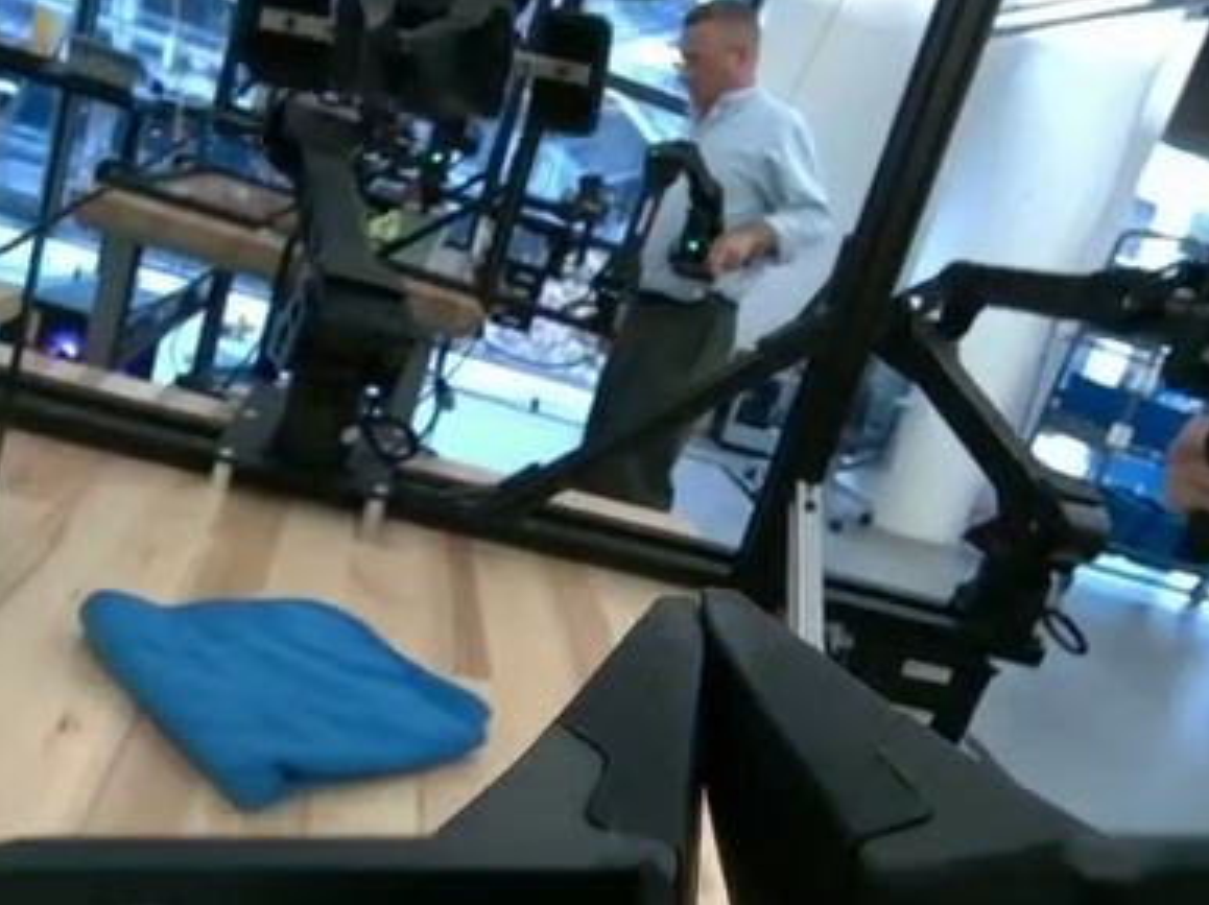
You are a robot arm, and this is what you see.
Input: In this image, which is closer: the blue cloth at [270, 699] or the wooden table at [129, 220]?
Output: the blue cloth
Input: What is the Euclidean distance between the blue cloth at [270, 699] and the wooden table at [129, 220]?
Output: about 152.2 cm
